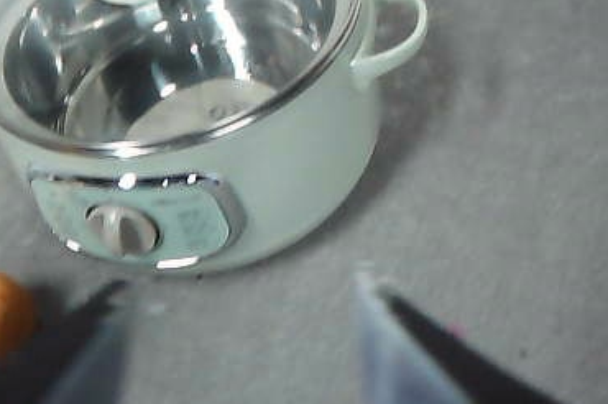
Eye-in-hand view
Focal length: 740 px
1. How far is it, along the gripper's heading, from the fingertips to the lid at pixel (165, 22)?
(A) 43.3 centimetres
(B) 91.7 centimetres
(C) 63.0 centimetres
A
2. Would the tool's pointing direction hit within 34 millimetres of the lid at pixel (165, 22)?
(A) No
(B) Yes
A
